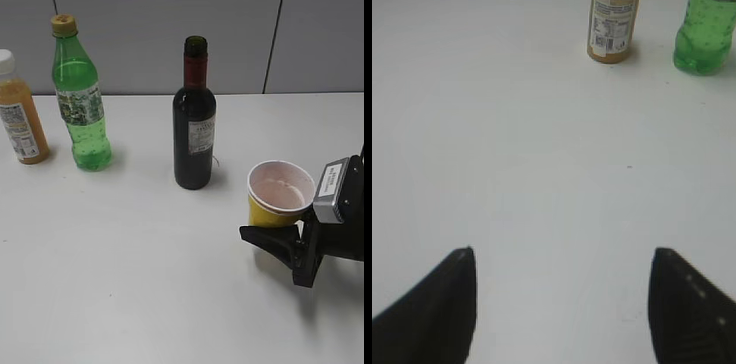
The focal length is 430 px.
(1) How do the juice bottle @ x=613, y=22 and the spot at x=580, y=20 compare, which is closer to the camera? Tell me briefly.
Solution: The juice bottle @ x=613, y=22 is nearer.
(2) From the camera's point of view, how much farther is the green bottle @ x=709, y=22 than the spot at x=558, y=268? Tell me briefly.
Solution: About 8.4 cm.
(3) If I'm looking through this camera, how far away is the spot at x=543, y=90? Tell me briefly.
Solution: Maybe 48.6 cm.
